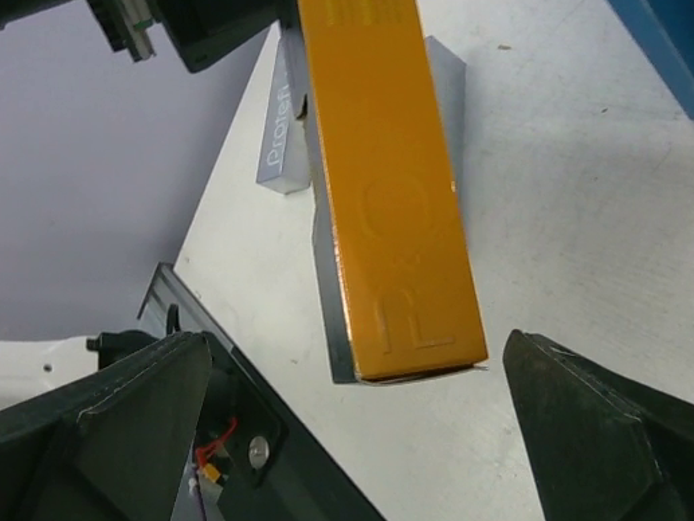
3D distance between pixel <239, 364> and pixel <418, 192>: 43.6 cm
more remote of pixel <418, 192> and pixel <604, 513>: pixel <418, 192>
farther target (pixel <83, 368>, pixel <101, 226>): pixel <101, 226>
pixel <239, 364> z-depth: 55.5 cm
